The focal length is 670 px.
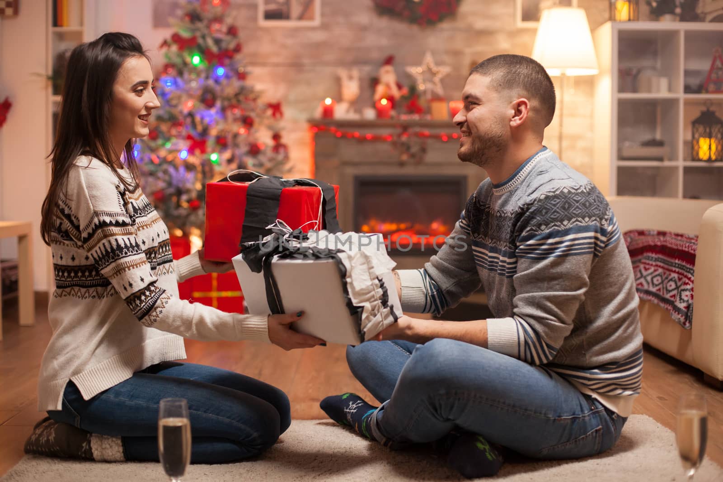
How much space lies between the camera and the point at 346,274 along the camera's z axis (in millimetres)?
1325

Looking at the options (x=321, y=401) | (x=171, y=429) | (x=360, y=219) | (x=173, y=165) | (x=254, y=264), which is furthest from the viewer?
(x=360, y=219)

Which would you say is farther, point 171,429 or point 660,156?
point 660,156

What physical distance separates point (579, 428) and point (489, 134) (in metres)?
0.69

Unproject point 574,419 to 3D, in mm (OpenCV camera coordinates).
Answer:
(460, 386, 1456)

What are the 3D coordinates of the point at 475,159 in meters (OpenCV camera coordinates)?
(0.28, -0.20, 1.63)

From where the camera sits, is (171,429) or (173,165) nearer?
(171,429)

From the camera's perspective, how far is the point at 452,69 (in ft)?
16.0

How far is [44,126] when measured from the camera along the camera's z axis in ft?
14.5

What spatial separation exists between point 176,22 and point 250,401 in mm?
3368

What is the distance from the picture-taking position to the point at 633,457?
5.24ft

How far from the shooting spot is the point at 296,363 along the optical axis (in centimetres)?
279

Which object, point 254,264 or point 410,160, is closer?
point 254,264

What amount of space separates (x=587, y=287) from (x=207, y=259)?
0.99 metres

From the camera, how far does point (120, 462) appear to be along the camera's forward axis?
1.62 meters

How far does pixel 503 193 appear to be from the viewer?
1602 mm

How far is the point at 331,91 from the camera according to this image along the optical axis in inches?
193

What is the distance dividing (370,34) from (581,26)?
4.82ft

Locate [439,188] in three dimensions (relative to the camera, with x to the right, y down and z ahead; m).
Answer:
(0.57, -0.39, 4.93)

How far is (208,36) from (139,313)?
325 cm

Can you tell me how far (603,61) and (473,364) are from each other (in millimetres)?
3807

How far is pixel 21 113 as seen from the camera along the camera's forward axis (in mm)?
4402

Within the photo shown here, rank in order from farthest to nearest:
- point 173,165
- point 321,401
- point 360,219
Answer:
point 360,219
point 173,165
point 321,401
